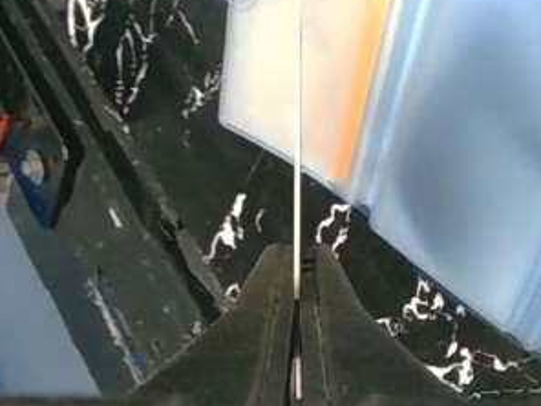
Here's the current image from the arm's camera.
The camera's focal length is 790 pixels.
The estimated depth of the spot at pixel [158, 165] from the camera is 34.1 cm.
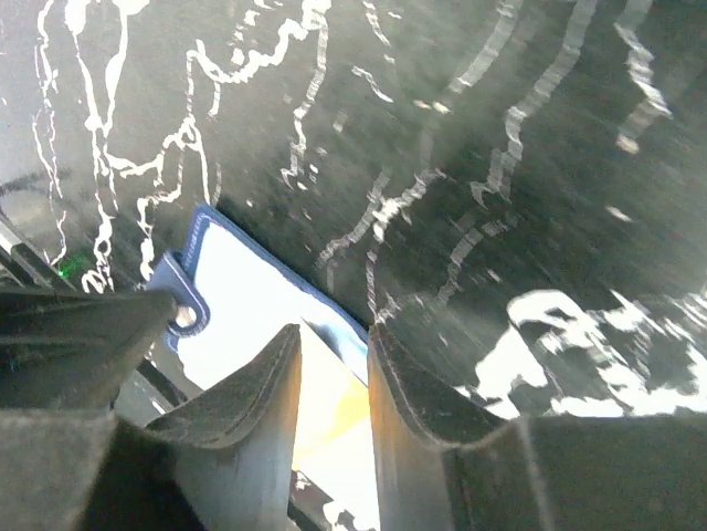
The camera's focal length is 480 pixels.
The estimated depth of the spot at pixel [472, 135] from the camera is 13.5 cm.
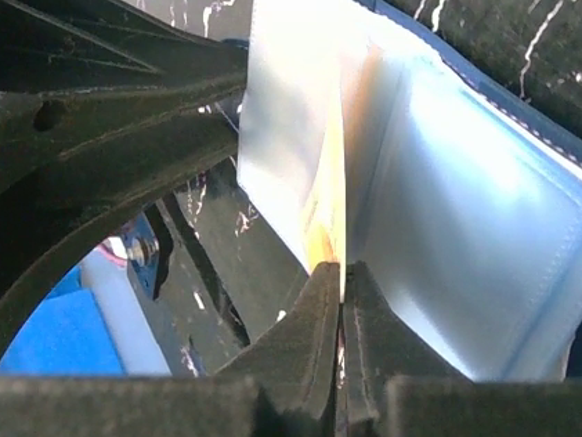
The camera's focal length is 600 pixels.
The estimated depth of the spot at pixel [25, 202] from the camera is 18.4 cm.
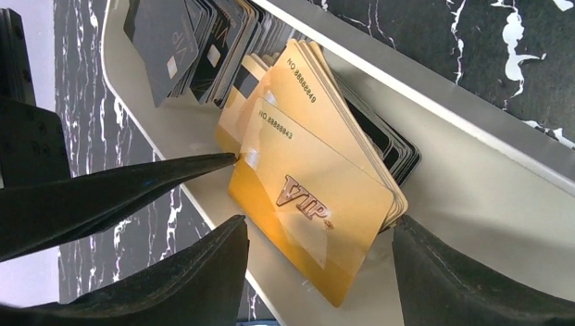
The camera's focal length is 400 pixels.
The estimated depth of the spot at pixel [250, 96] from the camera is 19.7 cm.
